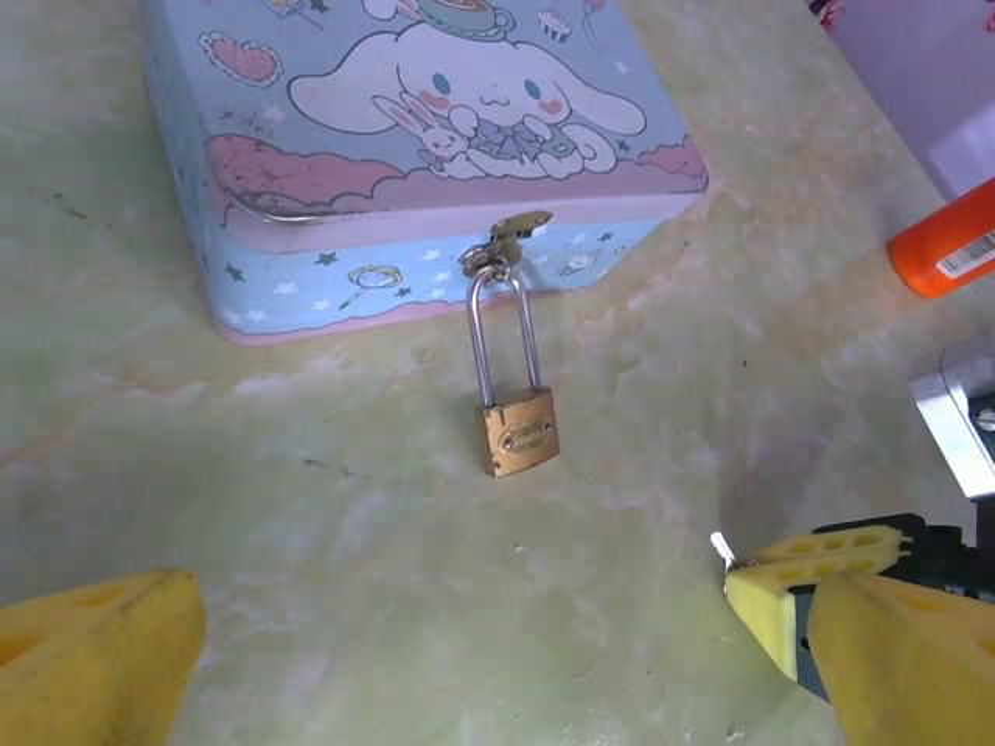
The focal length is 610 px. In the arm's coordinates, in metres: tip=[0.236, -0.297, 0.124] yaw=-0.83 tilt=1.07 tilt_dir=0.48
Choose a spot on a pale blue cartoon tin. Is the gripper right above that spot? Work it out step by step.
Pale blue cartoon tin: pixel (350, 140)
Spot straight below the gripper: (343, 628)
Gap right in the picture ≈ -0.032 m
Gap up in the picture ≈ 0.110 m
Picture right, in the arm's axes = (cos(yaw), sin(yaw)) = (cos(-0.83), sin(-0.83)) = (0.675, -0.738)
Picture up, in the arm's axes = (-sin(yaw), cos(yaw)) = (0.738, 0.675)
Move = gap right × picture right + gap up × picture up = -0.032 × (0.675, -0.738) + 0.110 × (0.738, 0.675) = (0.060, 0.098) m
New position = tip + move = (0.236, -0.297) + (0.060, 0.098) = (0.296, -0.199) m
Distance to move = √(0.060² + 0.098²) = 0.115 m
Lined up (within 0.02 m)? 0.115 ≥ 0.02, so no
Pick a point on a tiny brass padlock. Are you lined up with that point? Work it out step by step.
Tiny brass padlock: pixel (520, 435)
Spot straight below the gripper: (343, 628)
Gap right in the picture ≈ 0.049 m
Gap up in the picture ≈ 0.064 m
Picture right, in the arm's axes = (cos(yaw), sin(yaw)) = (cos(-0.83), sin(-0.83)) = (0.675, -0.738)
Picture up, in the arm's axes = (-sin(yaw), cos(yaw)) = (0.738, 0.675)
Move = gap right × picture right + gap up × picture up = 0.049 × (0.675, -0.738) + 0.064 × (0.738, 0.675) = (0.080, 0.007) m
New position = tip + move = (0.236, -0.297) + (0.080, 0.007) = (0.316, -0.290) m
Distance to move = √(0.080² + 0.007²) = 0.080 m
Lined up (within 0.02 m)? 0.080 ≥ 0.02, so no
